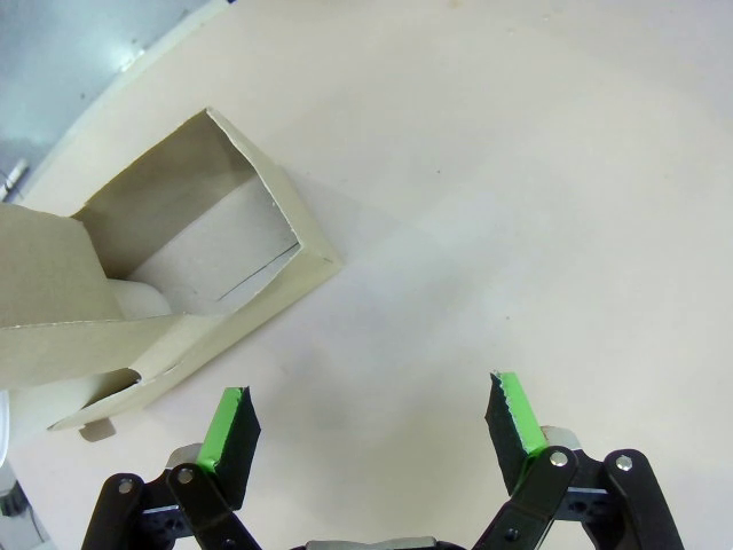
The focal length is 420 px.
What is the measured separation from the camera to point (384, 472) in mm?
234

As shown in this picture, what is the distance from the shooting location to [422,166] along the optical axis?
0.801 ft

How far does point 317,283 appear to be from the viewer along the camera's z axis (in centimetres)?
24.6

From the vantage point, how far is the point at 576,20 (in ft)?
0.77

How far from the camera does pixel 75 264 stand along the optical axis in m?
0.14

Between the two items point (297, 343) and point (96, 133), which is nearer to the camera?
point (297, 343)

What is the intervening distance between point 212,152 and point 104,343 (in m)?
0.11

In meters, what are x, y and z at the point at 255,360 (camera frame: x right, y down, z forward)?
(-0.069, 0.049, 0.250)

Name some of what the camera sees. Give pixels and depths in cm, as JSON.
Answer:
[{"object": "brown carrier", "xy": [173, 288], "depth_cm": 26.1}]

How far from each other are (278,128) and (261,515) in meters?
0.26

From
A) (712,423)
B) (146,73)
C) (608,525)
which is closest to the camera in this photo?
(608,525)

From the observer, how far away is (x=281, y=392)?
24.7 cm

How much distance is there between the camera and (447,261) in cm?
23.8

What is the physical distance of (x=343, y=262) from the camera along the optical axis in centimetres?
24.7

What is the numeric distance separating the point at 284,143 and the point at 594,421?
0.26 metres

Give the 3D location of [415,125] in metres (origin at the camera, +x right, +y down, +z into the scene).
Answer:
(0.030, -0.097, 0.246)

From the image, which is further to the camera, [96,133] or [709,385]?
[96,133]

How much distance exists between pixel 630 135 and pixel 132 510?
1.030 ft
